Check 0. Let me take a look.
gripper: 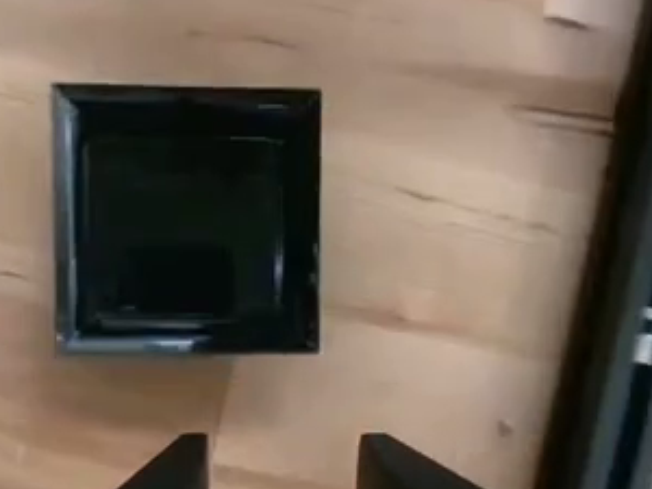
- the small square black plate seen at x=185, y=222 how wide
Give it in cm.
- Approximately 6.5 centimeters.
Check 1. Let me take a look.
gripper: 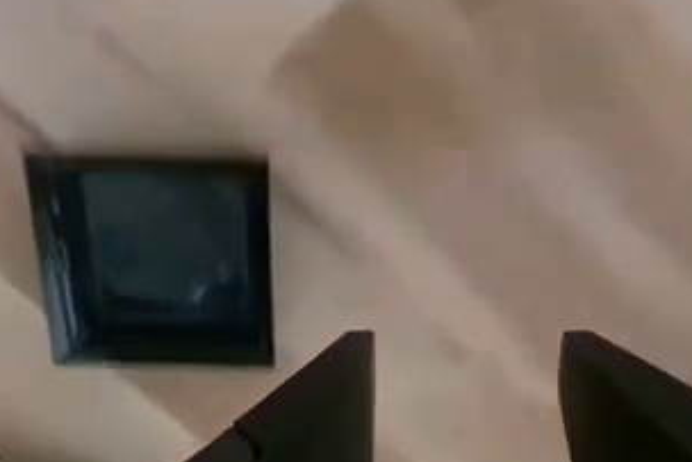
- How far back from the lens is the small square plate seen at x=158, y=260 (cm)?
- Close to 21.6 centimeters.
